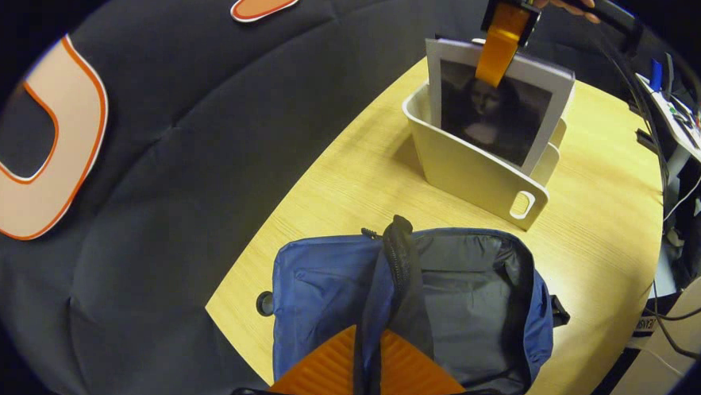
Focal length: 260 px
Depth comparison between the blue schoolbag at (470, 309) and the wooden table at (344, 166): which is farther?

the wooden table

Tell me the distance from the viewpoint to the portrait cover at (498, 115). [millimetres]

roughly 260 mm

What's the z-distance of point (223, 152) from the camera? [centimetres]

roughly 36 cm

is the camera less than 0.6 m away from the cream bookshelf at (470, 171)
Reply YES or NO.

YES

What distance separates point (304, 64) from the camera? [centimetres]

roughly 39 cm

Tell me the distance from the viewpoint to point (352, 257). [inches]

roughly 13 in

